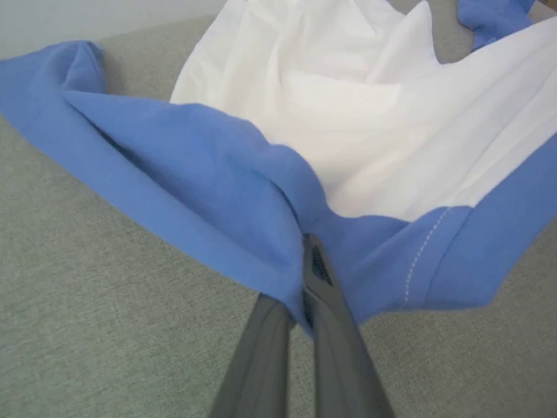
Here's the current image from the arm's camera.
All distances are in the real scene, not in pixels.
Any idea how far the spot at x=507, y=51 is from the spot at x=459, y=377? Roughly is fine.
The distance separating the spot at x=507, y=51 and the spot at x=459, y=377 is roughly 0.21 meters.
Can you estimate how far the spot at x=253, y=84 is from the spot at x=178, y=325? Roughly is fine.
Measured in 3D, the distance from the spot at x=178, y=325 to the spot at x=253, y=84 is 0.18 meters.
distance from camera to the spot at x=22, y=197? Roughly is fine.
The distance from the camera to the spot at x=22, y=197 comes out to 0.20 meters.
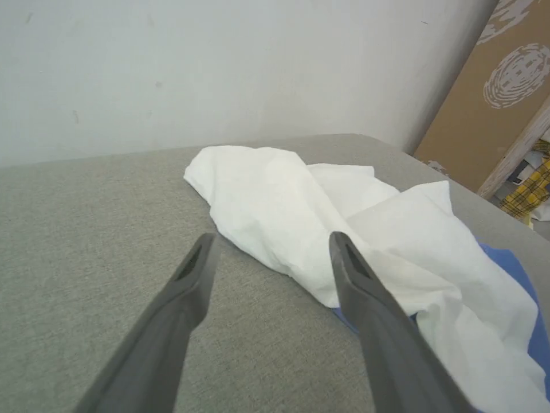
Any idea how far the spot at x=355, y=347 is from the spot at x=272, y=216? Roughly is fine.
The distance separating the spot at x=355, y=347 and the spot at x=272, y=216 is roughly 0.11 meters.
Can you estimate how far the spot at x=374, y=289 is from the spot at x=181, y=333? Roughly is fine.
Measured in 3D, the distance from the spot at x=181, y=333 to the spot at x=374, y=289 is 0.05 meters.
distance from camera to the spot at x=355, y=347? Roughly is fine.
The distance from the camera to the spot at x=355, y=347 comes out to 0.20 meters.
